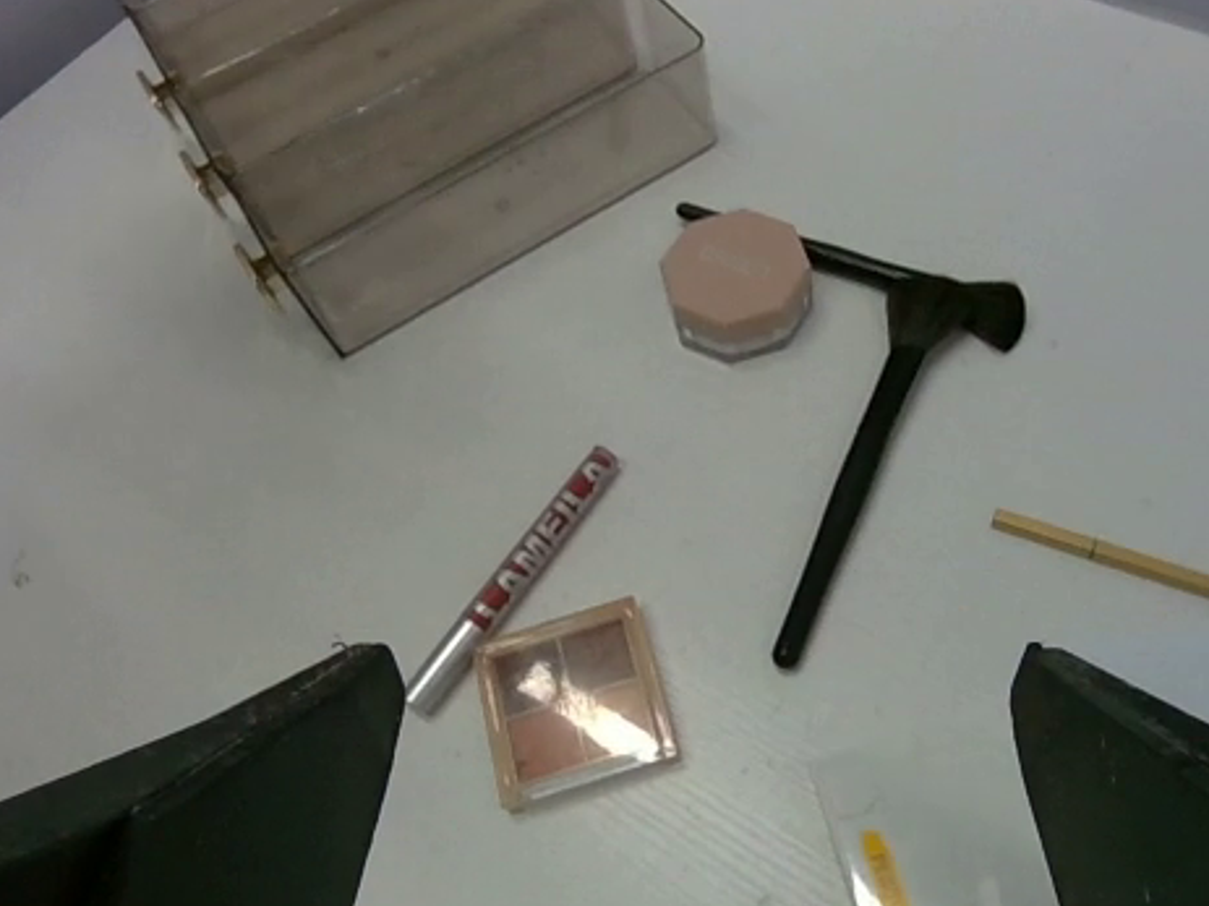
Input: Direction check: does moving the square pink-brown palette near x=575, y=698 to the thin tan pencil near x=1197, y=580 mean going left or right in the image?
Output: right
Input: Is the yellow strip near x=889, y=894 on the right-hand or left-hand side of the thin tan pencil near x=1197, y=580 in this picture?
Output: left
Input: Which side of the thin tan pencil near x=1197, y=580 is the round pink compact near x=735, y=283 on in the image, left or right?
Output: left
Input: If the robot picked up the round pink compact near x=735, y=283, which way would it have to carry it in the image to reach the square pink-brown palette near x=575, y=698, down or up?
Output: down
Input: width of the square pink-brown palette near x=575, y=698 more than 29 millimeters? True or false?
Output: true
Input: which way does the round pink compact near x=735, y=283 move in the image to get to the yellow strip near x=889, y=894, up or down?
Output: down
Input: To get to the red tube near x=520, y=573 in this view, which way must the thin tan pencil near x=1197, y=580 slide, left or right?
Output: left
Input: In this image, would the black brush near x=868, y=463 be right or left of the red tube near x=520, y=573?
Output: right
